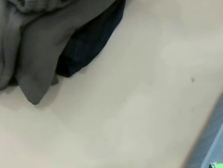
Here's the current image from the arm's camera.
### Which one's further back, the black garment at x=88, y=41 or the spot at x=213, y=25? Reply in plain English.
The spot at x=213, y=25 is deeper.

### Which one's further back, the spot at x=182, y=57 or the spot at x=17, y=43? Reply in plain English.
The spot at x=182, y=57 is deeper.

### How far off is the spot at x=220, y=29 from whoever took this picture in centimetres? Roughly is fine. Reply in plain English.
It's 53 centimeters away.

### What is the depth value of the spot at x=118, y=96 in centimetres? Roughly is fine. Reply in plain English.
That's 48 centimeters.

